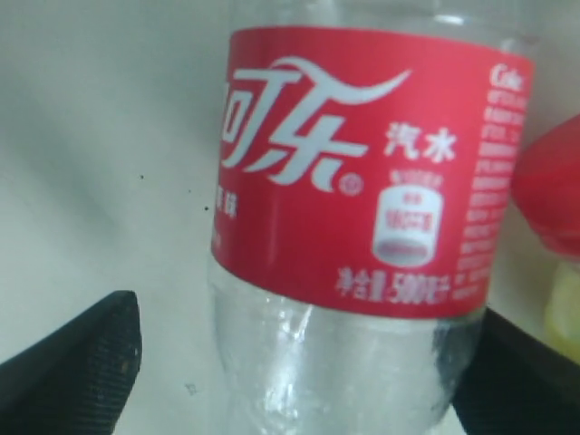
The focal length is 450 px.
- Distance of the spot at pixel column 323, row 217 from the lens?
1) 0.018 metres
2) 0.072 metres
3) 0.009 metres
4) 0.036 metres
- 2
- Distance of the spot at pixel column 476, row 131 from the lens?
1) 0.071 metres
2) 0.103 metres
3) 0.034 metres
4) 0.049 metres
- 1
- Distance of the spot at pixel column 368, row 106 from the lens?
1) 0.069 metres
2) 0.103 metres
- 1
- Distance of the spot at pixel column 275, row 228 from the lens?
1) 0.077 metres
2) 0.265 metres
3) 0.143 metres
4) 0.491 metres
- 1
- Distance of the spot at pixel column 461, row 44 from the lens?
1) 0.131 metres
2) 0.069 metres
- 2
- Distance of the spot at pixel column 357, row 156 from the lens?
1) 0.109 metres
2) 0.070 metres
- 2
